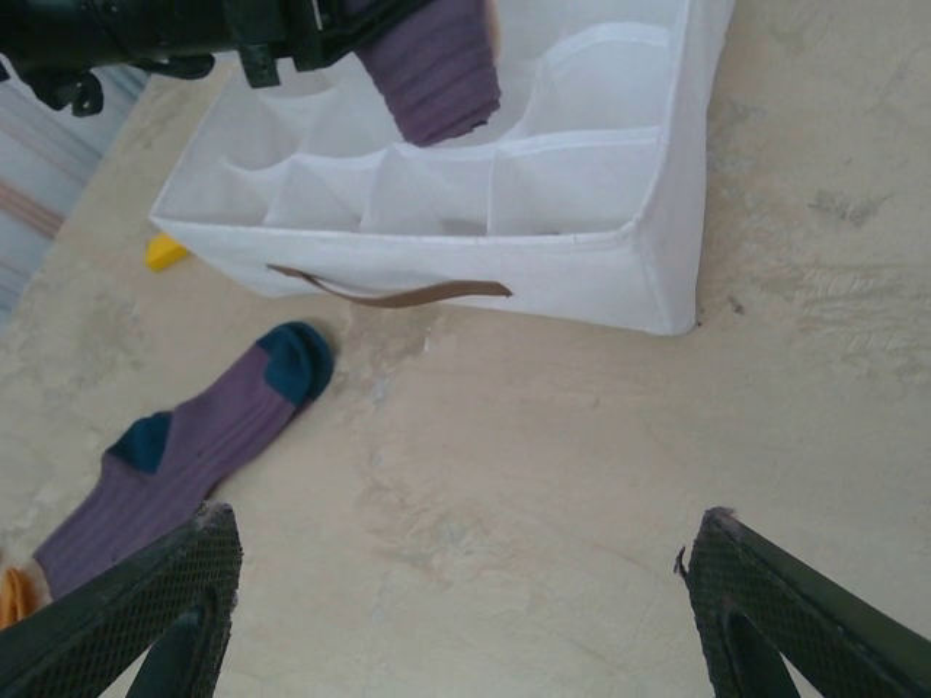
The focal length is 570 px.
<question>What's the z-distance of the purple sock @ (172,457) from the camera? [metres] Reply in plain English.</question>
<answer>Relative to the camera, the purple sock @ (172,457) sits at a depth of 0.409 metres.</answer>
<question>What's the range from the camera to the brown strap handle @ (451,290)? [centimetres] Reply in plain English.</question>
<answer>In this image, the depth of the brown strap handle @ (451,290) is roughly 31.2 centimetres.</answer>
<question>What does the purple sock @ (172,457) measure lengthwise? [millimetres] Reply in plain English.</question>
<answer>The length of the purple sock @ (172,457) is about 269 millimetres.</answer>
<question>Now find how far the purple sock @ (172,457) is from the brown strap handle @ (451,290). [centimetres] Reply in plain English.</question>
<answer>The estimated distance from the purple sock @ (172,457) to the brown strap handle @ (451,290) is 25.0 centimetres.</answer>
